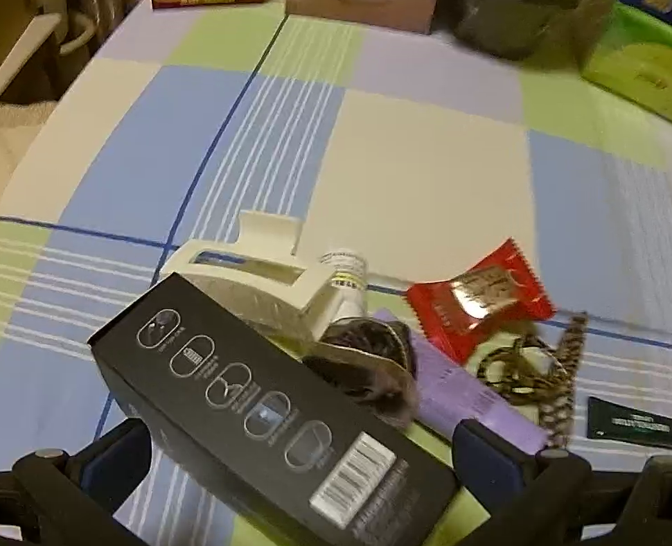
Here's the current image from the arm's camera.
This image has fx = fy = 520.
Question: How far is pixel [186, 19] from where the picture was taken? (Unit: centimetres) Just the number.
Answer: 40.4

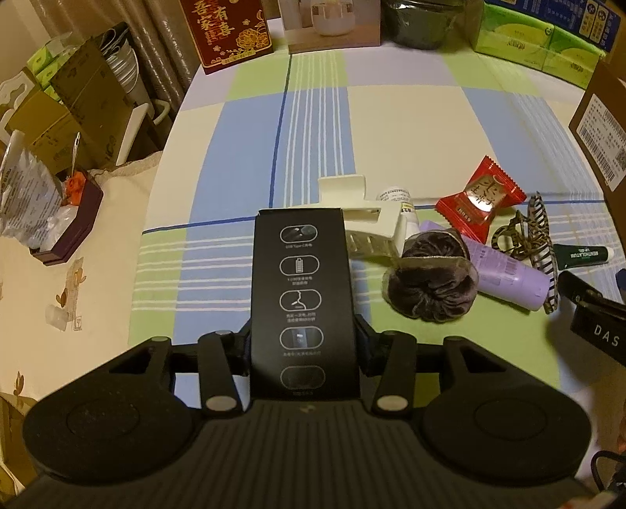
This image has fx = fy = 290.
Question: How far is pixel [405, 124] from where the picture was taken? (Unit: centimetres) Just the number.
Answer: 25.7

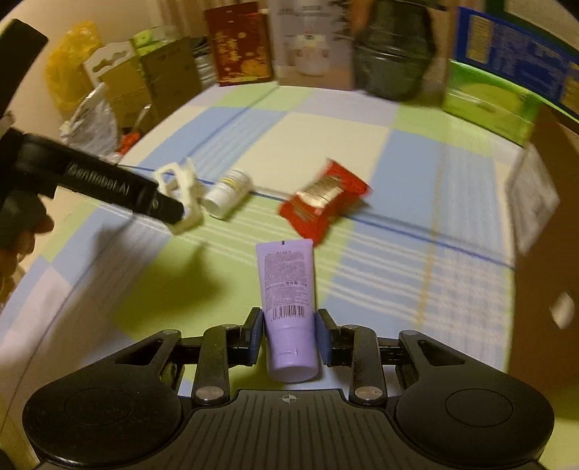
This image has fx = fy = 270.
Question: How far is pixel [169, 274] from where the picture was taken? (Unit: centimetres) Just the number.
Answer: 20.2

